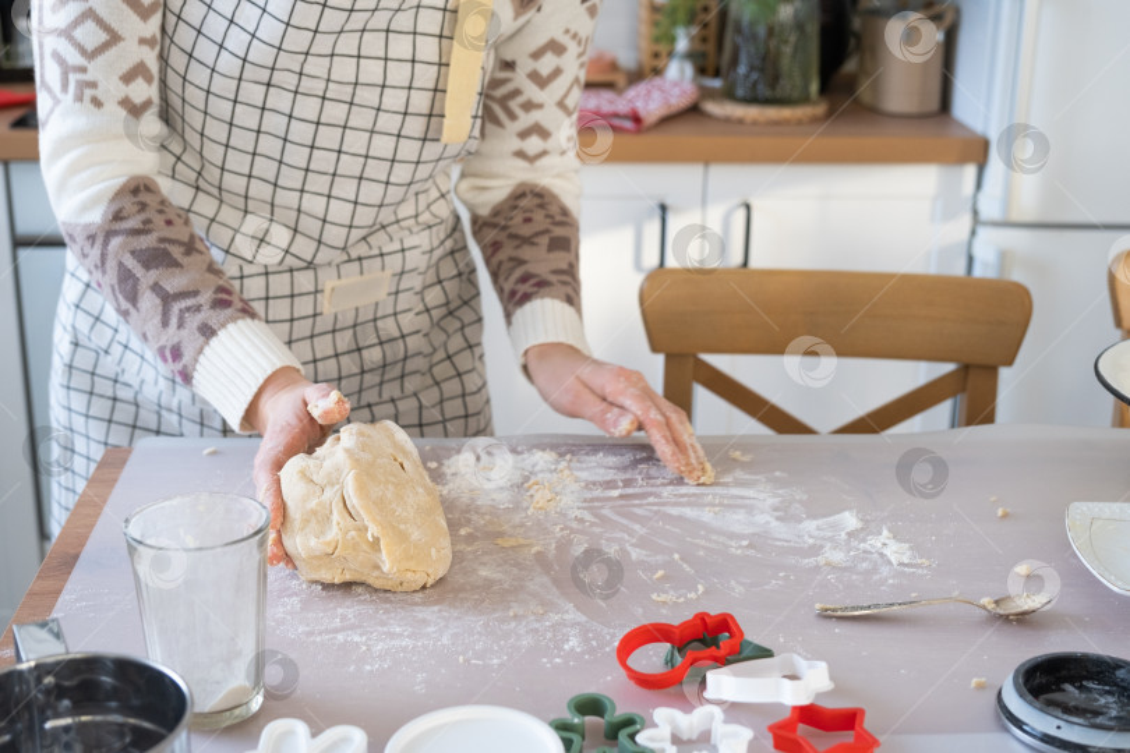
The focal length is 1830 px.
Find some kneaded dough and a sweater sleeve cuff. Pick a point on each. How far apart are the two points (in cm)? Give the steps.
Kneaded dough: at (364, 512), depth ≈ 141.2 cm
Sweater sleeve cuff: at (239, 367), depth ≈ 153.0 cm
Gap in the image plane ≈ 16.3 cm
Depth gap = 153.0 − 141.2 = 11.8 cm
Distance = √(gap in the image plane² + depth gap²) = √(16.3² + 11.8²) = 20.1 cm
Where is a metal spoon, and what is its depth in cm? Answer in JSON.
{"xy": [984, 604], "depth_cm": 137.3}
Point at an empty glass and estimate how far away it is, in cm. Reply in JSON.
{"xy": [205, 596], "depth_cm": 122.5}
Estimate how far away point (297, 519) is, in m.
1.406
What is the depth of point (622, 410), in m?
1.658
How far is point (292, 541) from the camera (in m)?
1.400
